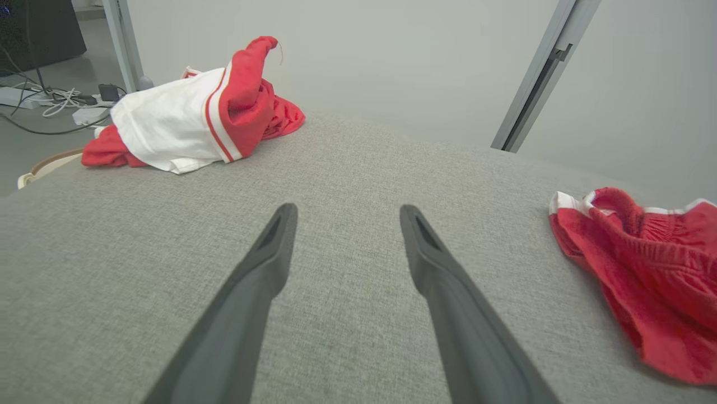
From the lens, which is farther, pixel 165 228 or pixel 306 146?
pixel 306 146

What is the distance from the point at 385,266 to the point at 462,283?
0.124 metres

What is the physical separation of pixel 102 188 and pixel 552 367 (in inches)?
13.80

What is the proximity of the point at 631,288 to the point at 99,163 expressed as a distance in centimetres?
44.2

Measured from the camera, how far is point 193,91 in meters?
0.252

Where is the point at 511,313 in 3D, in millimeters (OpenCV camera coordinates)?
(100, 77, 174)

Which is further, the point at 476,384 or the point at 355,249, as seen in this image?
the point at 355,249

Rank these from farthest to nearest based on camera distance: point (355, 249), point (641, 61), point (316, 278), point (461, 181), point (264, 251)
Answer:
point (641, 61), point (461, 181), point (355, 249), point (316, 278), point (264, 251)

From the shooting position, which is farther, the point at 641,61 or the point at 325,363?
the point at 641,61

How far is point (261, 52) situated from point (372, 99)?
439 mm

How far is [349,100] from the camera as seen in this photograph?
69.0 centimetres

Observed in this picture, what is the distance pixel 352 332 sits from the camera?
156 millimetres

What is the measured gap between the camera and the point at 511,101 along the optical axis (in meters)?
0.619

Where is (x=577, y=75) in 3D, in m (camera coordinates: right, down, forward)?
(0.471, -0.255, 0.564)

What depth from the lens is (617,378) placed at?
0.150 meters

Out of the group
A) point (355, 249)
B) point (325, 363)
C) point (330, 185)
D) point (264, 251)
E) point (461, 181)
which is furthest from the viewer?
point (461, 181)

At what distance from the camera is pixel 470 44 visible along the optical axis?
57.0 cm

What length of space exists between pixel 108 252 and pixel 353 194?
182 millimetres

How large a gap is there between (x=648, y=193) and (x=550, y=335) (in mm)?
351

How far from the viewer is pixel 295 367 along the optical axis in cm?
14.0

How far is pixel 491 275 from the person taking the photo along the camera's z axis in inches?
7.70

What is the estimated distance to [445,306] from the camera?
0.219 feet

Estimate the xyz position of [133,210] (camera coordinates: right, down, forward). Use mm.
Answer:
(-172, 12, 207)
